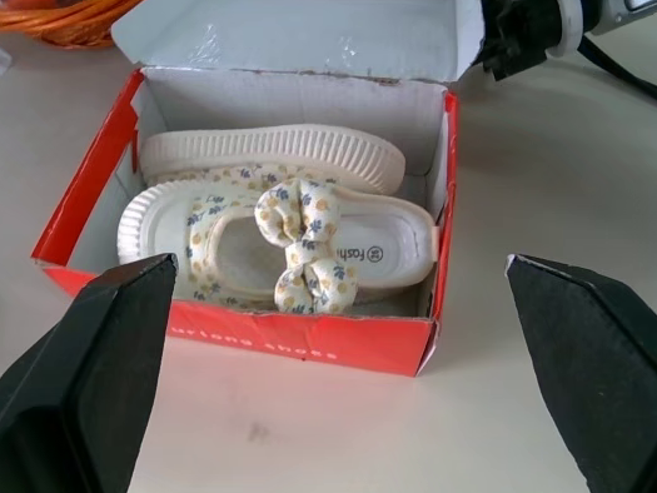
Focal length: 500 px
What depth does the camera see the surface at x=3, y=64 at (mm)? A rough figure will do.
394

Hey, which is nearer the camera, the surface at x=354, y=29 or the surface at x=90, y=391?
surface at x=90, y=391

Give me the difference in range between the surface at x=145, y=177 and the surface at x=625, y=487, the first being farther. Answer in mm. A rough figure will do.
218

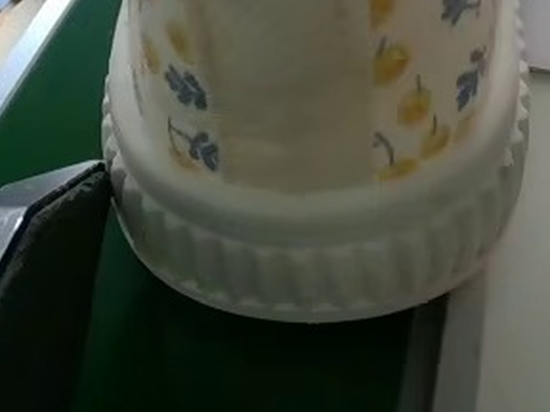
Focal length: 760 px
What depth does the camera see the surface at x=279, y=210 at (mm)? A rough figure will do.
95

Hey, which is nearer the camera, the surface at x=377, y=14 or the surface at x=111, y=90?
surface at x=377, y=14

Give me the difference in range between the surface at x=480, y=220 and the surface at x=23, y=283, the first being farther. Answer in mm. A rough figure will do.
33

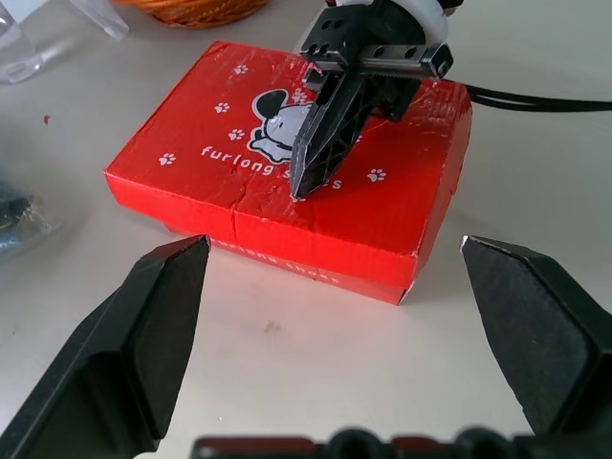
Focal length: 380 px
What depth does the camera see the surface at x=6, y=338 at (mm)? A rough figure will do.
267

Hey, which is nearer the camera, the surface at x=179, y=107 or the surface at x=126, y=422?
surface at x=126, y=422

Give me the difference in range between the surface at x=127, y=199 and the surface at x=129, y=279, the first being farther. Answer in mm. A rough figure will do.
168

